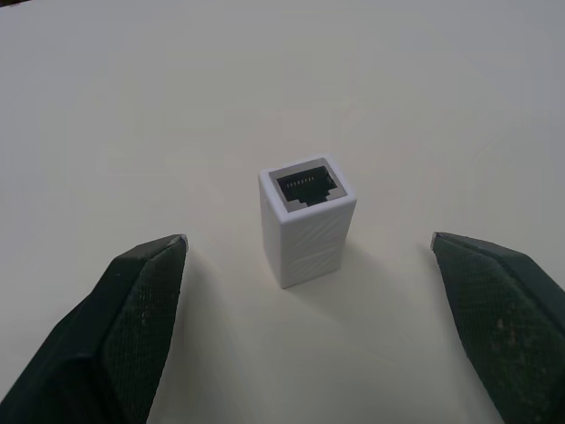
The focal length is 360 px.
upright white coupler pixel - 307,220
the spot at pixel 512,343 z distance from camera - 6.5 cm
